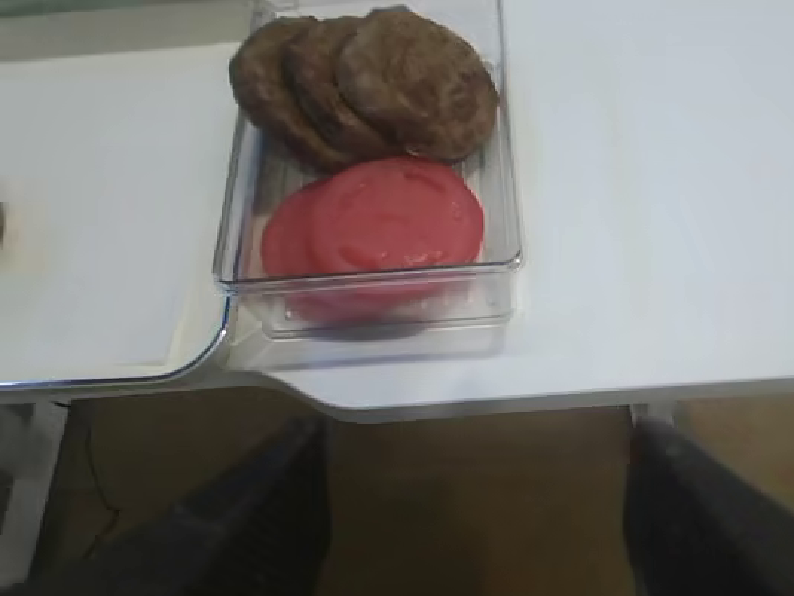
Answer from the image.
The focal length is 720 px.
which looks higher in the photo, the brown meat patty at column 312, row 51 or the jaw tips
In the photo, the brown meat patty at column 312, row 51 appears higher than the jaw tips.
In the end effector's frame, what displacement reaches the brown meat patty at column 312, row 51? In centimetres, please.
Move the gripper 7.8 centimetres to the left, 6.0 centimetres up and 27.0 centimetres forward.
